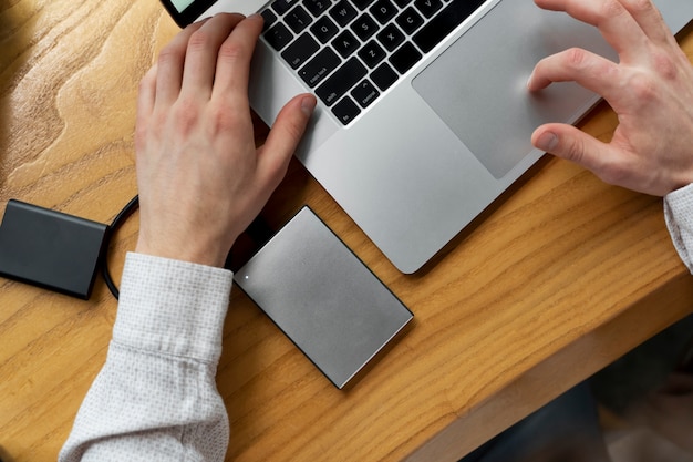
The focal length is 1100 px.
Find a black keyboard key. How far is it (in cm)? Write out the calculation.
Location: (341, 81)
Opposite edges: (321, 99), (362, 64)
Span in pixels = √((362 - 321)² + (99 - 64)²) = 54 px
True span ≈ 4.0 cm
Depth = focal length × true span / span in pixels = 1100 × 4.0 / 54 = 81.5 cm
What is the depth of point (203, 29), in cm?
83.4
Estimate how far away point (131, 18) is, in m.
0.871
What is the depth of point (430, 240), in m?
0.822
